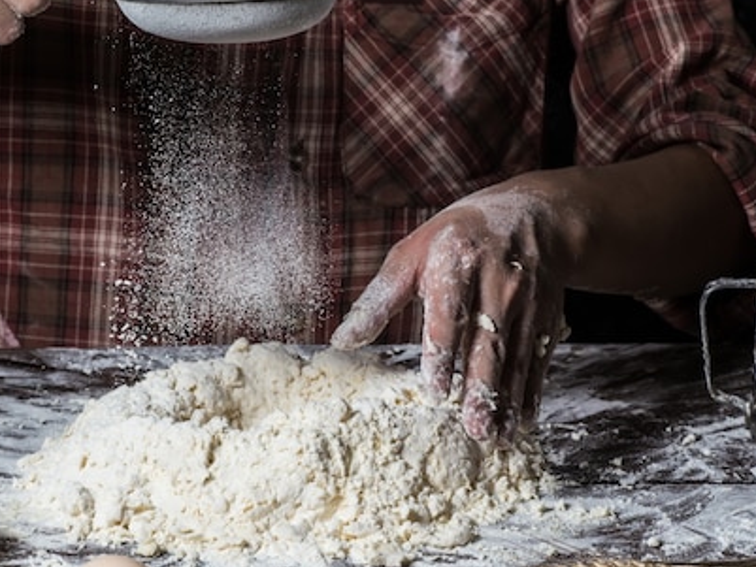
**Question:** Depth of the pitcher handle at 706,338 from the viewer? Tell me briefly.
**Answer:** In camera coordinates, the pitcher handle at 706,338 has a depth of 144 cm.

